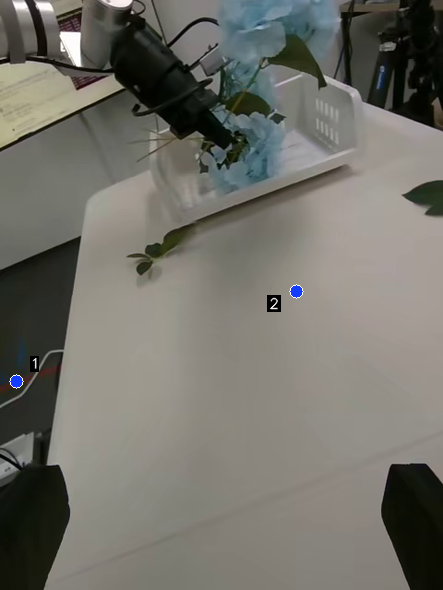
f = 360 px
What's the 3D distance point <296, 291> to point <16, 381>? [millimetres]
1638 millimetres.

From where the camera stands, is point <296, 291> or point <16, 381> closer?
Point <296, 291>.

